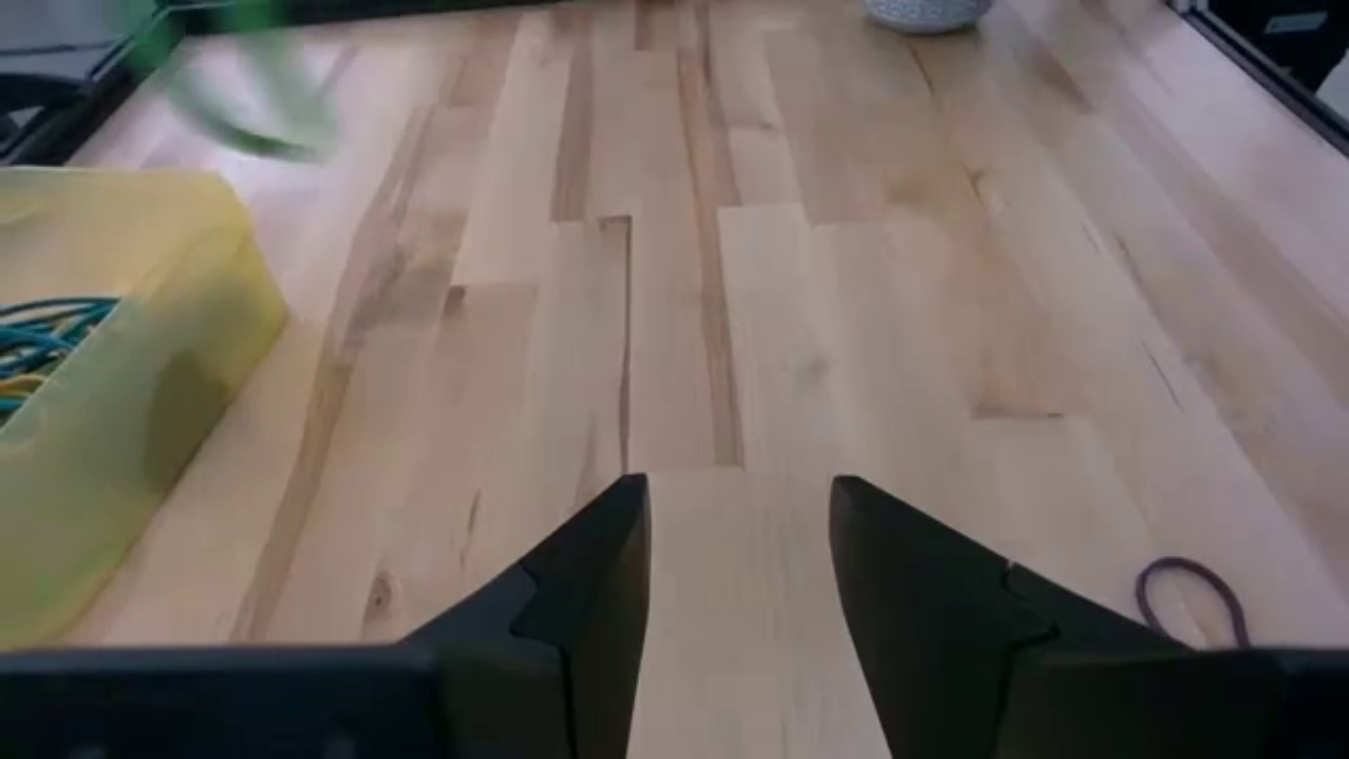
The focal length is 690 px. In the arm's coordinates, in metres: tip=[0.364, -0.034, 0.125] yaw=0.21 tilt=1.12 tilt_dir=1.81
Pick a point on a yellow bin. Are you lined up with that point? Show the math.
Yellow bin: at (138, 239)
Where the gripper would land if lowered vertically: (738, 741)
Offset right in the image ≈ -0.261 m
Offset up in the image ≈ 0.198 m
Image right, in the arm's axes = (cos(yaw), sin(yaw)) = (cos(0.21), sin(0.21)) = (0.978, 0.208)
Image up, in the arm's axes = (-sin(yaw), cos(yaw)) = (-0.208, 0.978)
Move = offset right × image right + offset up × image up = -0.261 × (0.978, 0.208) + 0.198 × (-0.208, 0.978) = (-0.296, 0.139) m
Target = tip + move = (0.364, -0.034) + (-0.296, 0.139) = (0.068, 0.105) m
Length of the move = √((-0.296)² + 0.139²) = 0.327 m
Lined up (within 0.02 m)? 0.327 ≥ 0.02, so no
